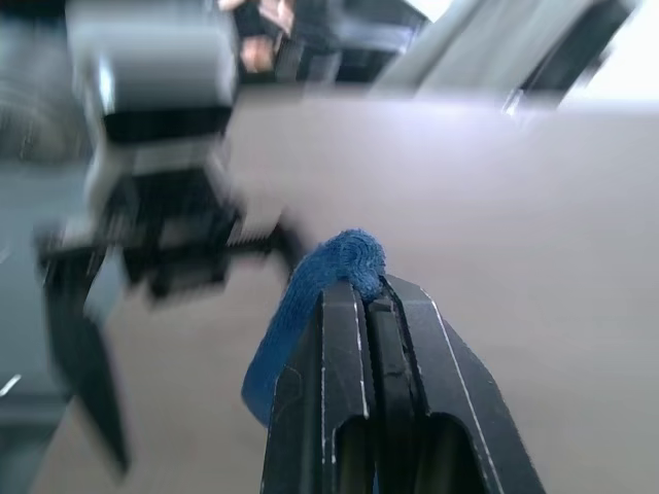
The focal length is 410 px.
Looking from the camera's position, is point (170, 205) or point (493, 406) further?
point (170, 205)

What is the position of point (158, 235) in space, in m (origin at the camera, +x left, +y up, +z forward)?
(0.069, 0.005, 0.168)

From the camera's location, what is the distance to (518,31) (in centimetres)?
85.6

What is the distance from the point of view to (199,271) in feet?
0.579

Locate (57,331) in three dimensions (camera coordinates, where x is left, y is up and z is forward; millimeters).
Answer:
(98, -31, 147)

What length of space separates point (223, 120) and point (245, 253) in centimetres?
5.9

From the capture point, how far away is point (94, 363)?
142 mm

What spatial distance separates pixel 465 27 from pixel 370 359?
99.9 cm

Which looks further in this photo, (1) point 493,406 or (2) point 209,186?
(2) point 209,186

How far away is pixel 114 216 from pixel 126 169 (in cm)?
2.1

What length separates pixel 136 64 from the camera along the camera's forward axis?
0.418 ft

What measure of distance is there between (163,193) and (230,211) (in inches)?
1.11

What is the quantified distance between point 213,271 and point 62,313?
2.32 inches

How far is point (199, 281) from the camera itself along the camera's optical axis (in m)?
0.181

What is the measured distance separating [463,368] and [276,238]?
0.130 meters

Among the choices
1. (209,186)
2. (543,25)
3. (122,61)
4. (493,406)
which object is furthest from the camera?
(543,25)

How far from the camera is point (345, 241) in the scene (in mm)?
100

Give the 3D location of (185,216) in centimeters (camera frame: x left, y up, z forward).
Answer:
(5.8, 1.2, 17.0)

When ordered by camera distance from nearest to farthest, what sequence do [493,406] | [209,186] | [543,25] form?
[493,406] → [209,186] → [543,25]

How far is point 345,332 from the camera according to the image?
2.72 inches

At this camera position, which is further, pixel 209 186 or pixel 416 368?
pixel 209 186

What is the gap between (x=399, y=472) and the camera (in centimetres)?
6.1

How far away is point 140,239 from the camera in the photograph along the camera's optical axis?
16.6 centimetres
